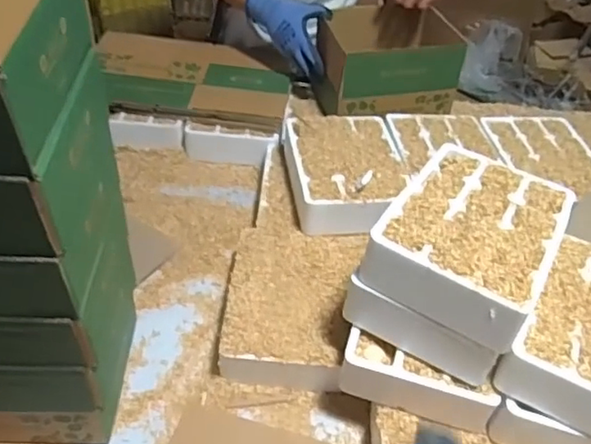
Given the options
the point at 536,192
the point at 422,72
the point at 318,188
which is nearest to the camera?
the point at 536,192

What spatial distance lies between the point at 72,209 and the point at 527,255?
0.465 metres

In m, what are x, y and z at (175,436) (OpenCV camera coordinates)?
(-0.153, 0.273, 0.746)

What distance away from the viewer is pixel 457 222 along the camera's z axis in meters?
0.651

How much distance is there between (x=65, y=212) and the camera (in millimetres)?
497

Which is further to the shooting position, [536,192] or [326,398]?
[326,398]

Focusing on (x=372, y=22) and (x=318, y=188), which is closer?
(x=318, y=188)

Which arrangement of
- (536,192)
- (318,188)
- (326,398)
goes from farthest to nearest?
(318,188) → (326,398) → (536,192)

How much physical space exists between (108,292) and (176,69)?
690 mm

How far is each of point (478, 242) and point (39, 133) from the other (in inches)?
17.63

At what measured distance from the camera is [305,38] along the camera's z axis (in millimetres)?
1120

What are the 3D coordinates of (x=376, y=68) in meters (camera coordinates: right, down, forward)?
(0.156, -0.296, 1.095)

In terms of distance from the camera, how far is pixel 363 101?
1102mm

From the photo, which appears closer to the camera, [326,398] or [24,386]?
[24,386]

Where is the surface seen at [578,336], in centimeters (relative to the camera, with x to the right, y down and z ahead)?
(31.8, 12.8, 64.4)

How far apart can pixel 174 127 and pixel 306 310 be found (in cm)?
50.5

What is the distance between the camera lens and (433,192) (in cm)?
69.6

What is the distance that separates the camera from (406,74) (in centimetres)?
109.9

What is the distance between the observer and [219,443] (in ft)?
2.448

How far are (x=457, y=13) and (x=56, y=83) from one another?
1.912 meters

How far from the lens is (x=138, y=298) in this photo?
898mm

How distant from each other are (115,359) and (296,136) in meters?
0.478

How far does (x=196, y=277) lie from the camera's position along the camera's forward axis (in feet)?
3.058
